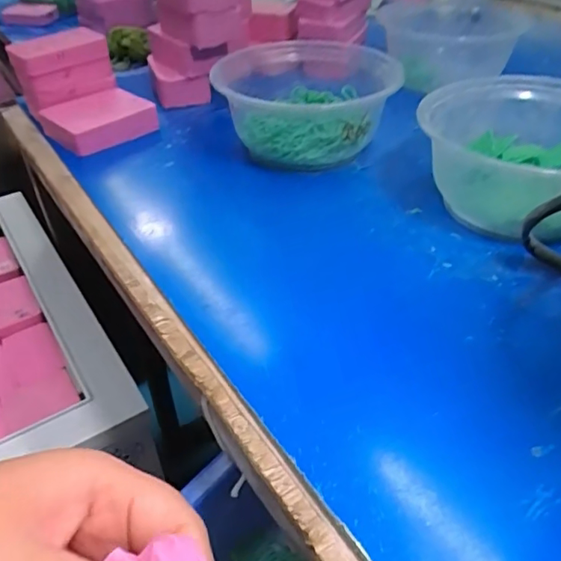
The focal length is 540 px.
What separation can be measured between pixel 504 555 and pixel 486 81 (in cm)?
30.7

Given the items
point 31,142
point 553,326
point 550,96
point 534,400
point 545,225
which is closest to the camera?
point 534,400

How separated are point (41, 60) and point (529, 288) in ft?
1.297

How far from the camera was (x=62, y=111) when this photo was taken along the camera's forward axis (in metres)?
0.460

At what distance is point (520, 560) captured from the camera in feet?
0.622

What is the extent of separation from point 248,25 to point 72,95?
7.11 inches

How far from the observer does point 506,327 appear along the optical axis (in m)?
0.275

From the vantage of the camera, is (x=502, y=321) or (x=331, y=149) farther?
(x=331, y=149)

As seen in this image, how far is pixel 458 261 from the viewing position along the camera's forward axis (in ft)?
1.040

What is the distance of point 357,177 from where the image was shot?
1.298 feet

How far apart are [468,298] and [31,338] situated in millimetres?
426

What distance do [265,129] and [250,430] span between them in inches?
9.34

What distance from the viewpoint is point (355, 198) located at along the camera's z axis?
384mm

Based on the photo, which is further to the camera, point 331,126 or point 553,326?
point 331,126

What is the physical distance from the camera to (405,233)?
33.9 cm

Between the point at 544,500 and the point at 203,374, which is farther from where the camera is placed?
the point at 203,374

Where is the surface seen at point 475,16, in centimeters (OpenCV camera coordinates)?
(19.3, -26.1, 53.9)

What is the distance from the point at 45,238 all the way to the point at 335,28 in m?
0.382

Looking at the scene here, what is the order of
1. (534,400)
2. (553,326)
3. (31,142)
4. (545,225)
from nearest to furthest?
(534,400) → (553,326) → (545,225) → (31,142)

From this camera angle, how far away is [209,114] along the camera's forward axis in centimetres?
48.9

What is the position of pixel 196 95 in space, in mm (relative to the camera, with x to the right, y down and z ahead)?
(-78, -171, 501)

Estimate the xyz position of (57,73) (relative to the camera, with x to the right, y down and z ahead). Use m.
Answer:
(-0.184, -0.171, 0.449)

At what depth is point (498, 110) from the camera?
0.378 meters
